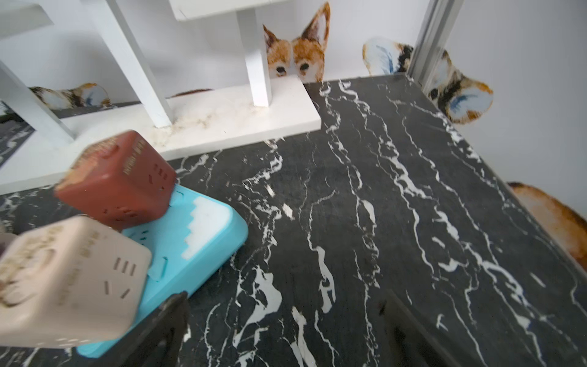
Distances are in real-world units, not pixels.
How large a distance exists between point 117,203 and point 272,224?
0.444 ft

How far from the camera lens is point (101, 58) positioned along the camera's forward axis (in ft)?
1.309

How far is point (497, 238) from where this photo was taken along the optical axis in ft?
0.622

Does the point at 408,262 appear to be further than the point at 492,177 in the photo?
No

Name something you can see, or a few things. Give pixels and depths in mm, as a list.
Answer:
- beige cube adapter (63, 279): 107 mm
- brown cube adapter (118, 180): 153 mm
- turquoise power strip (203, 241): 162 mm

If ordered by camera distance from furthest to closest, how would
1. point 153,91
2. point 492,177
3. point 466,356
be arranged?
point 153,91 > point 492,177 > point 466,356

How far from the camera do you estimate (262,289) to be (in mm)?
181

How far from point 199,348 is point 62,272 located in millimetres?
104

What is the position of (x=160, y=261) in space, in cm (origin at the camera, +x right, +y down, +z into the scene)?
(-9.6, 5.4, 15.8)

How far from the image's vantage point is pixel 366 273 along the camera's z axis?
181mm

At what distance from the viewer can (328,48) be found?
1.319 ft

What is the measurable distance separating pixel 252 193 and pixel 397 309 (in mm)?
189

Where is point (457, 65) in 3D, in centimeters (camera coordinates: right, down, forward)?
(29.1, -18.8, 34.5)

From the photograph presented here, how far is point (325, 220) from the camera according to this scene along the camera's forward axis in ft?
0.711

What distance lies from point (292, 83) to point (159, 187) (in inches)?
11.56

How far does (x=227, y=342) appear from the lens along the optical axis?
0.523 ft

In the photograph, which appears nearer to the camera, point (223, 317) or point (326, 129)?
point (223, 317)

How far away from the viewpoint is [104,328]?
12.2cm
